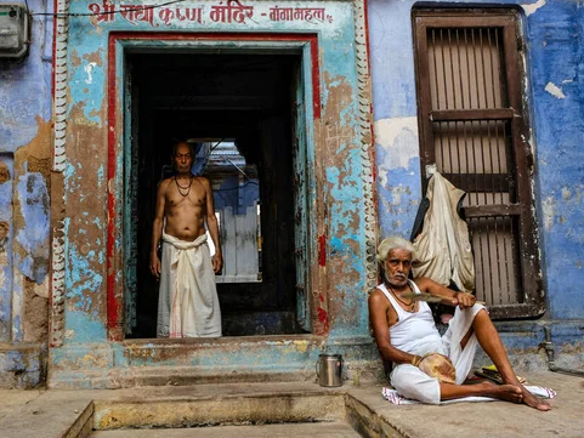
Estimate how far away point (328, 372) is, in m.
4.426
